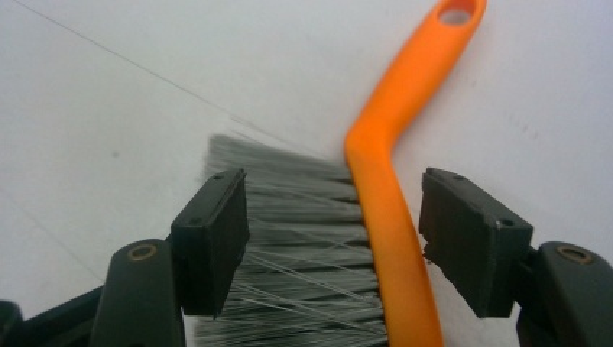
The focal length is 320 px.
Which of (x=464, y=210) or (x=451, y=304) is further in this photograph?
(x=451, y=304)

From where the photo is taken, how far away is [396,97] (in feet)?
0.447

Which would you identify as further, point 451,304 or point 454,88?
point 454,88

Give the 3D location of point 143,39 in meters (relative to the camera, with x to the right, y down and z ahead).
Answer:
(-0.099, -0.081, 0.191)

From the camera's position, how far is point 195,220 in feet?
0.223

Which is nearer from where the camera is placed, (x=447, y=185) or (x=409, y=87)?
(x=447, y=185)

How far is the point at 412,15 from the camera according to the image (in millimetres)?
174

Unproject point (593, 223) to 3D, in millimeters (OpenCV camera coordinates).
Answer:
(109, 19, 118)

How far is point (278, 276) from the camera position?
10.2 centimetres

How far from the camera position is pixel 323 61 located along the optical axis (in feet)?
0.549

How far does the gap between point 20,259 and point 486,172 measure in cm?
20.7

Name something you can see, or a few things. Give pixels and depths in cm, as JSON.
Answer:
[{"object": "orange handle", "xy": [393, 217], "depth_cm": 10.3}, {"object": "grey bristles", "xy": [289, 239], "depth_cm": 11.0}]

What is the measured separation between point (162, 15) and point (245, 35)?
6.1cm

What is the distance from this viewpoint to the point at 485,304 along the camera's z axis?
0.069 meters

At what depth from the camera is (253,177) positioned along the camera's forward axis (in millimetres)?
132

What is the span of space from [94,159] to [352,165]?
13.0 cm

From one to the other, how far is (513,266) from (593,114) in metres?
0.118

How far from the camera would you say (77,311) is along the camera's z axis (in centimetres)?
5.8
